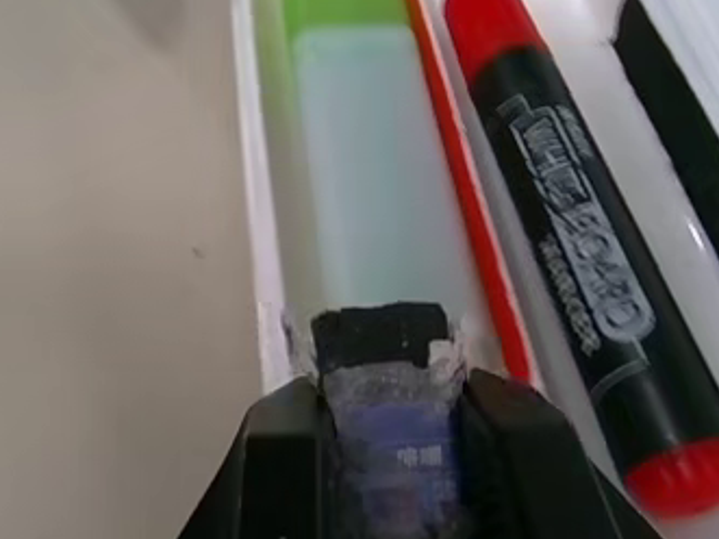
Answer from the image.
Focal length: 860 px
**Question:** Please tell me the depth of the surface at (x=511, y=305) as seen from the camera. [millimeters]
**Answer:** The surface at (x=511, y=305) sits about 140 millimeters away.

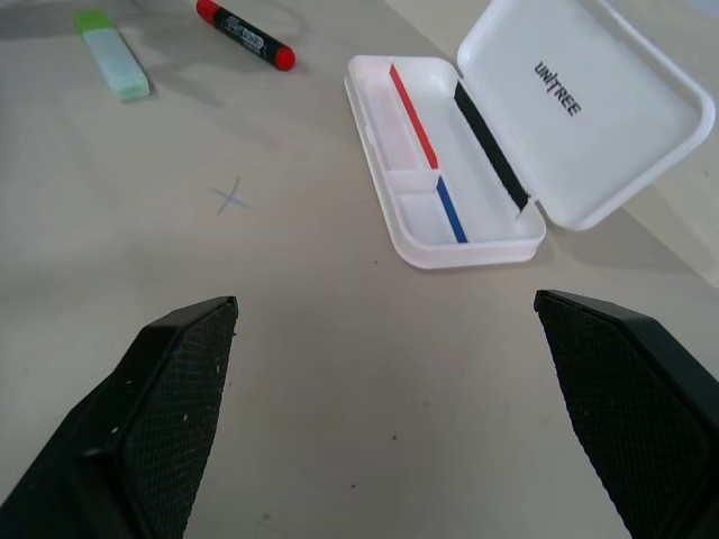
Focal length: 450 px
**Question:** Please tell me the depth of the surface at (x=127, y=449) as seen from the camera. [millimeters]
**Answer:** The surface at (x=127, y=449) sits about 57 millimeters away.

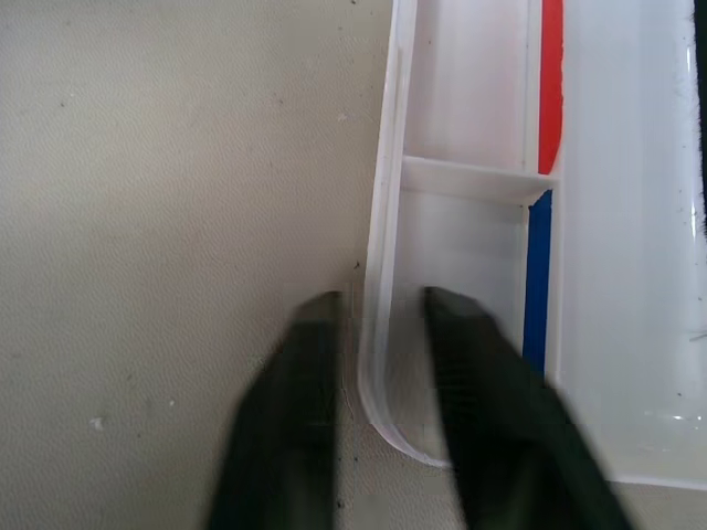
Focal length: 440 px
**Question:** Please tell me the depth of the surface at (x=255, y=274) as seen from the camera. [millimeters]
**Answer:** The surface at (x=255, y=274) sits about 103 millimeters away.

